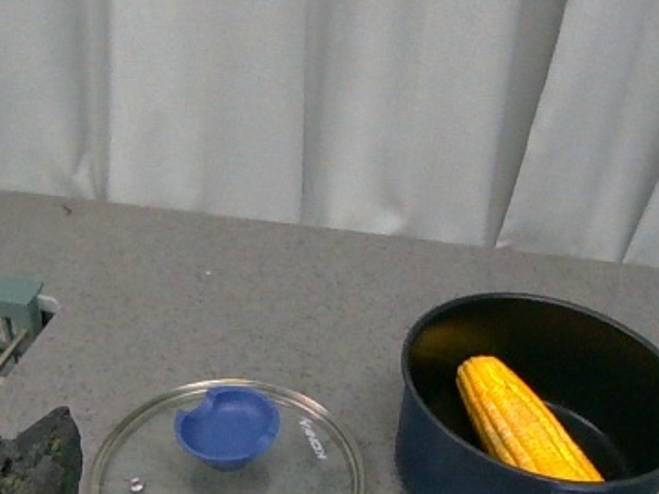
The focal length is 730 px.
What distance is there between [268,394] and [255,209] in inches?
10.72

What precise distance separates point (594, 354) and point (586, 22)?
11.08 inches

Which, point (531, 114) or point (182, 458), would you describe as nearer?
point (182, 458)

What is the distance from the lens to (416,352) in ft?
1.494

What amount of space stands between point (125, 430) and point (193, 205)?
1.082ft

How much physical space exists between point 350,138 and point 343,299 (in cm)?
16.6

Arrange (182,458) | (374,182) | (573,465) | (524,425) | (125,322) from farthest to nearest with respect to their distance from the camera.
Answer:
(374,182) > (125,322) > (182,458) > (524,425) > (573,465)

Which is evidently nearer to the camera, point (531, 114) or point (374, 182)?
point (531, 114)

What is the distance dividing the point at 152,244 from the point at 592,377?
41.2cm

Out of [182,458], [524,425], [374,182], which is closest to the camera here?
[524,425]

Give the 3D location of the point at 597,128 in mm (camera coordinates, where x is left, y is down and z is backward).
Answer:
(-237, -103, -658)

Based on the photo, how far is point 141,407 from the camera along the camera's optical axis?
48.6 cm

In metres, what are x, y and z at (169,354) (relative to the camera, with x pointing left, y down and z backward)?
(0.123, 0.082, -0.553)

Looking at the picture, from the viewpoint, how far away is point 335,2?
0.656 metres

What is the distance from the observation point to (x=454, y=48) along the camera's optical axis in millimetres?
636

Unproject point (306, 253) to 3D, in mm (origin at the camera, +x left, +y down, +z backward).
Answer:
(22, 7, -698)

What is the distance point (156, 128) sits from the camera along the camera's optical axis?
72.1 cm

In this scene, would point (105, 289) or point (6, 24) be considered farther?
point (6, 24)

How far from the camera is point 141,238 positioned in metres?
0.702

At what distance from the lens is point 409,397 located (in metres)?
0.422

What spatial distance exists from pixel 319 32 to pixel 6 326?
0.377 meters

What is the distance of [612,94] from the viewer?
25.40 inches

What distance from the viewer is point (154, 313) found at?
1.963ft
